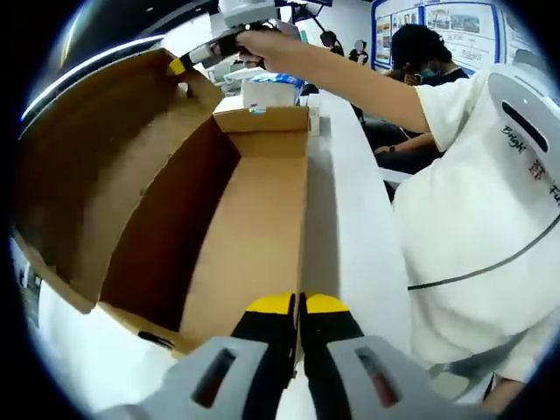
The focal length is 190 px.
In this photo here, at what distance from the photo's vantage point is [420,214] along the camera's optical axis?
0.202 metres

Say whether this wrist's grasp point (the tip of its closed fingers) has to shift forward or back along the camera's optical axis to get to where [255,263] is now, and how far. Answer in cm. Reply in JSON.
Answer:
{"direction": "forward", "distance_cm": 5.9}

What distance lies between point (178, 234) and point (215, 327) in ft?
0.368

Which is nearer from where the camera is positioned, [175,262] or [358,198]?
[175,262]

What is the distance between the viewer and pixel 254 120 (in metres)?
0.247

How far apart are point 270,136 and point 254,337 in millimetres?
264

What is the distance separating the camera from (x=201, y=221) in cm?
21.5

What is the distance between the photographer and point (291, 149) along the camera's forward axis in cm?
27.7

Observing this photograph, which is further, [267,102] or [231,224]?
[267,102]

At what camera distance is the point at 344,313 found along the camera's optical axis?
0.263 feet

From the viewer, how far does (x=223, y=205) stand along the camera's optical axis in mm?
232

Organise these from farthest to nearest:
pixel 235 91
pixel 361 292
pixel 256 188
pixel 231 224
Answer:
pixel 235 91 > pixel 256 188 > pixel 231 224 > pixel 361 292

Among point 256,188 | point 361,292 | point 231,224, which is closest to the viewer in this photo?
point 361,292

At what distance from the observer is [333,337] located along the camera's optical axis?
6.3 centimetres

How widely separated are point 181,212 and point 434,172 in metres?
0.349

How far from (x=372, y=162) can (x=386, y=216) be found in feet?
0.387

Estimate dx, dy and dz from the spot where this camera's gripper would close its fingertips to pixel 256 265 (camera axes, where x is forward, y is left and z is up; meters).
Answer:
(0.058, 0.035, -0.004)

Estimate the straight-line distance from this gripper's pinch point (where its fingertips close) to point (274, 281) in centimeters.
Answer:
5.2

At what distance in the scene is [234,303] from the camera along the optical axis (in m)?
0.157

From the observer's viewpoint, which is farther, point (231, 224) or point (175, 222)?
point (231, 224)

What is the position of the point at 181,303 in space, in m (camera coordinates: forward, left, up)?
(0.153, 0.120, -0.097)

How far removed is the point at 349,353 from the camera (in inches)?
1.96

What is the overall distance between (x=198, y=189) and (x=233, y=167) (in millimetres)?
77

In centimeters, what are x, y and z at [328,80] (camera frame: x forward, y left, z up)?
(21.7, -5.2, 19.3)

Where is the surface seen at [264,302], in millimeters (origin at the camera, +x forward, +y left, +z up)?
(94, 16, -50)

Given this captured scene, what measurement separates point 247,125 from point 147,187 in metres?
0.174

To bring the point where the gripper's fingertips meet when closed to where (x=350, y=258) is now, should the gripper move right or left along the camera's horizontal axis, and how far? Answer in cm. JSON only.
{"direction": "right", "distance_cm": 6.3}
